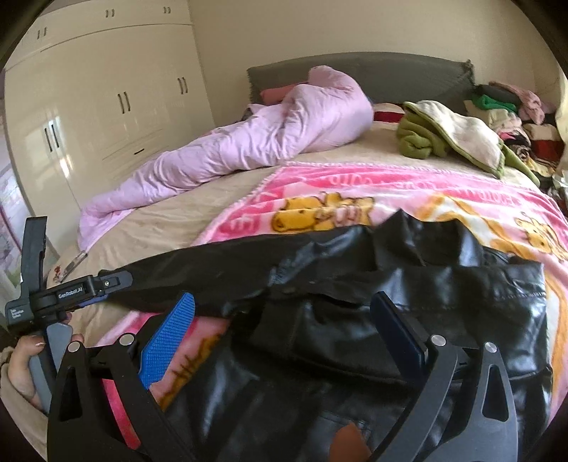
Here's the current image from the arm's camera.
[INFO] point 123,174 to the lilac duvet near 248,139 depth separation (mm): 815
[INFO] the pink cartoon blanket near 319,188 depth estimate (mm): 522
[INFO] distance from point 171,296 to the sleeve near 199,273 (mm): 59
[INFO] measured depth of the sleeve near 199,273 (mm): 322
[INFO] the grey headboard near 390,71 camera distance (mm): 1266
